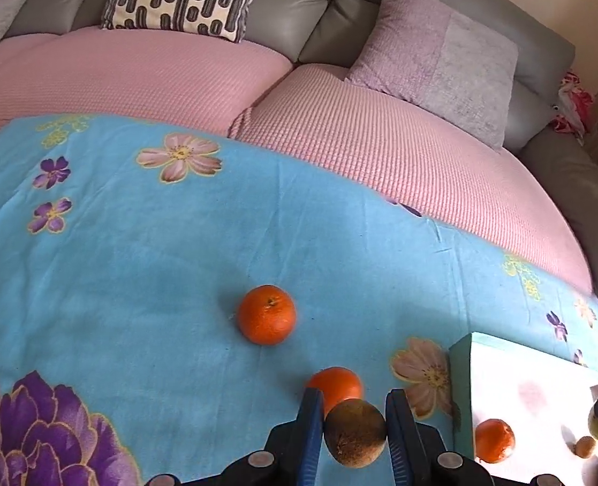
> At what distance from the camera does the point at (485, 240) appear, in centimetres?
43.4 centimetres
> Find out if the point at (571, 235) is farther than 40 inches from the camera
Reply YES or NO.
NO
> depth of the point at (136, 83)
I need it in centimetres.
41.9 centimetres
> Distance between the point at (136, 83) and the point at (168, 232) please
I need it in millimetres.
333 millimetres
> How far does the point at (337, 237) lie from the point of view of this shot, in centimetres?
29.5 centimetres
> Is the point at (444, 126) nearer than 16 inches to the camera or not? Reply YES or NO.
NO
